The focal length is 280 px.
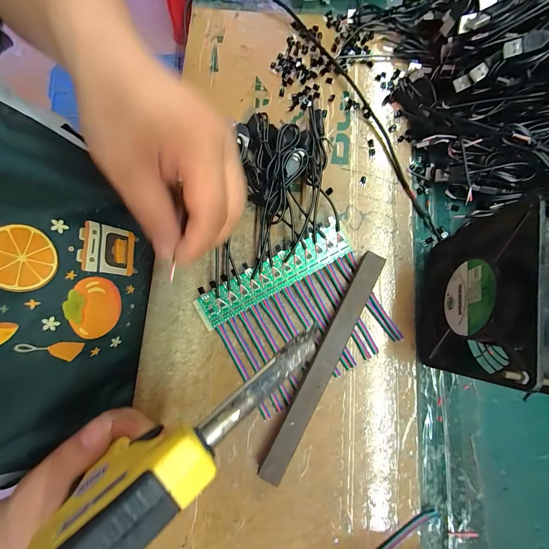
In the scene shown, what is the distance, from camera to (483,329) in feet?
0.650

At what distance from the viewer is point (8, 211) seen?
0.183 meters

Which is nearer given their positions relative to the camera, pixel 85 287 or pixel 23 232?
pixel 23 232

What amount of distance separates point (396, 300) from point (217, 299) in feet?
0.574

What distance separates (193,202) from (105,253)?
138 millimetres

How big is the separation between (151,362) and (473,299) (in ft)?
0.919

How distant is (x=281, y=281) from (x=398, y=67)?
0.932 ft

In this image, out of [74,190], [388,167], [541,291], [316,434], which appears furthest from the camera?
[388,167]

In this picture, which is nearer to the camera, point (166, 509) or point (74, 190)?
point (166, 509)

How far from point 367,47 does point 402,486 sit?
0.456 m

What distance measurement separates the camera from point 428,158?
0.310 m

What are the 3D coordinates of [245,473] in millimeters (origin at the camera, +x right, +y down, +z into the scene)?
(-26, 176, 250)

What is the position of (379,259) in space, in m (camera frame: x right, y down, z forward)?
(0.099, -0.014, 0.267)

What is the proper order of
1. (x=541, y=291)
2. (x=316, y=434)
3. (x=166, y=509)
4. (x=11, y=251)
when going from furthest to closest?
(x=316, y=434) → (x=11, y=251) → (x=541, y=291) → (x=166, y=509)

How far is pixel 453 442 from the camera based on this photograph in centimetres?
25.5

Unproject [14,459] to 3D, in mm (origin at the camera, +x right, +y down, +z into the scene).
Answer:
(-188, 134, 205)

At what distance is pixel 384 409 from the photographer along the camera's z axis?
25.7 cm

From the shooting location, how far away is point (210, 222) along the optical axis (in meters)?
0.162

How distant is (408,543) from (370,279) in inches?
8.75

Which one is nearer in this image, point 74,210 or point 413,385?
point 74,210

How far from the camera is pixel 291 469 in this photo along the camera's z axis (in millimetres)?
249

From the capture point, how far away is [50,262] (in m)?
0.211

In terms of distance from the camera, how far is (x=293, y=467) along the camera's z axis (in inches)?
9.81
